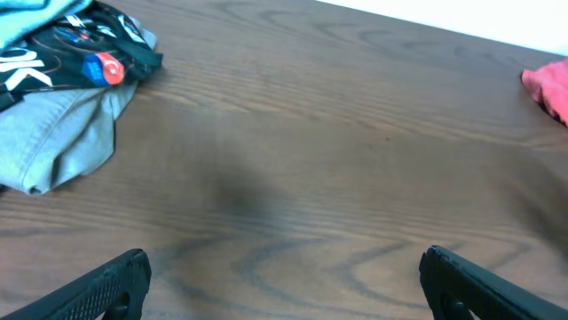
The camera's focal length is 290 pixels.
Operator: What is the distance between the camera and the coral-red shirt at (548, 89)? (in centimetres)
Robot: 57.0
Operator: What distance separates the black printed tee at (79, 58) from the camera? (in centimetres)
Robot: 29.7
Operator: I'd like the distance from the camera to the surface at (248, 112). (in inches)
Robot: 16.2
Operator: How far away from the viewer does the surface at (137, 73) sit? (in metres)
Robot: 0.334
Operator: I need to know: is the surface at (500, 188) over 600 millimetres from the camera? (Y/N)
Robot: N
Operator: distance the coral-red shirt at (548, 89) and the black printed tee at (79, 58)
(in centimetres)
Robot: 78.9
